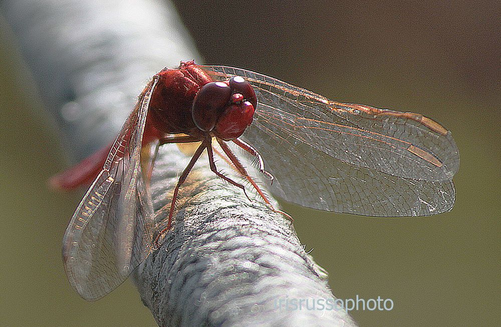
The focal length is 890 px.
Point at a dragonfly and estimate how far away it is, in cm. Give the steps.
Location: (279, 144)
Endpoints: (56, 187), (450, 132)
Span in the image = √((450 − 56)² + (187 − 132)²) = 398 px
Real span ≈ 3.9 cm
Distance = focal length × real span ÷ span in the image = 890 × 3.9 ÷ 398 = 8.7 cm
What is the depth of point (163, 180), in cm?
7.8
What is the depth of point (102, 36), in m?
0.09
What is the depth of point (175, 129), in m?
0.09
